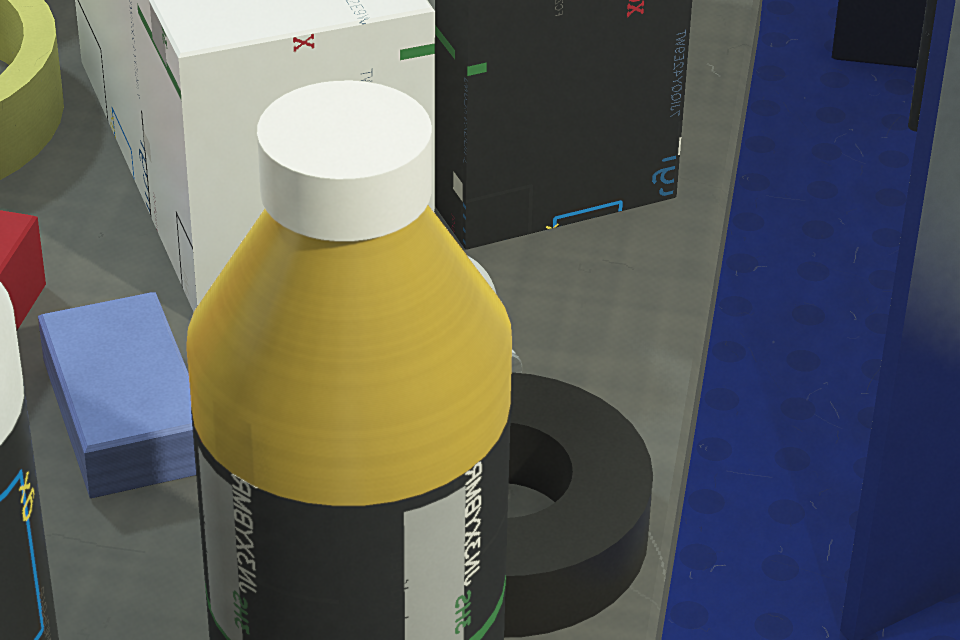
[request] What is the true 3D distance from the block at (121, 392) to the bottle at (351, 393)?
[reply] Around 159 mm, point to point.
[request] how far away is the spot at (506, 423) from the spot at (7, 424)
[reply] Close to 91 mm.
[request] In terms of distance to the camera, which is greater: the block at (121, 392) or the bottle at (351, 393)?
[reply] The block is more distant.
